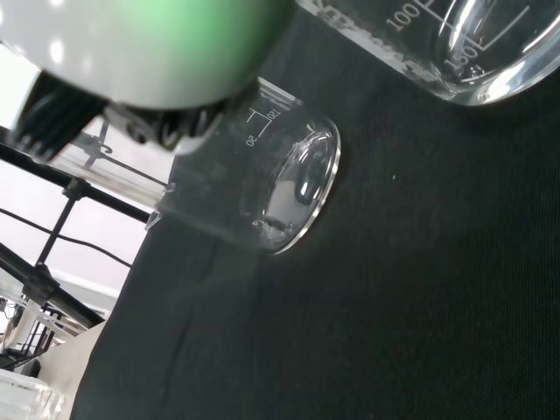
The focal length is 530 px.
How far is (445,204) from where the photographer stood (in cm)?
13.4

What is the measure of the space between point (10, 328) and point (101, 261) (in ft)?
4.18

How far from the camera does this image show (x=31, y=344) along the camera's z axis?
112.25 inches

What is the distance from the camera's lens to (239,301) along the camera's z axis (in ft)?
0.74

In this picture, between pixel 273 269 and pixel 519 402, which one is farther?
pixel 273 269

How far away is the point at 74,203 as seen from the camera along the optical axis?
0.68 m

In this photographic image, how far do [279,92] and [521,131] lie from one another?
108mm

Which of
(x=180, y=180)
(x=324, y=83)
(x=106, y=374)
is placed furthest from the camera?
(x=106, y=374)

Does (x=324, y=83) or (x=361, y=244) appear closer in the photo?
(x=361, y=244)

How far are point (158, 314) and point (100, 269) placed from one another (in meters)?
1.55

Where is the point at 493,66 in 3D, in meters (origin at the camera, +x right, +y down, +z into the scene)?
(0.048, -0.033, 0.123)

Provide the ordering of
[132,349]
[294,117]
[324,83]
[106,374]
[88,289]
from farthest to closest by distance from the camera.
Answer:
[88,289] → [106,374] → [132,349] → [324,83] → [294,117]

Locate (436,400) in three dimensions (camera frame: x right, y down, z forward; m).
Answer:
(0.031, 0.039, 0.110)

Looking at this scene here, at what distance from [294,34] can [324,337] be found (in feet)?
0.75

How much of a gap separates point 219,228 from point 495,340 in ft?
0.41

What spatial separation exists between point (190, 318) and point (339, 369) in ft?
0.48

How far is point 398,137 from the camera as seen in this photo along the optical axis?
6.62 inches

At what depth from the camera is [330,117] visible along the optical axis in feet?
0.74

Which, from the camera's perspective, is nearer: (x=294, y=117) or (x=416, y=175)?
(x=416, y=175)

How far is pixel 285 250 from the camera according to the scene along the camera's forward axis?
20.8 centimetres

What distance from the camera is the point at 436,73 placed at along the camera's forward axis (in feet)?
0.43

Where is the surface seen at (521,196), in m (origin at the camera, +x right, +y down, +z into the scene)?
(0.050, -0.003, 0.113)

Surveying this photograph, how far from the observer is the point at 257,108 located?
0.23m
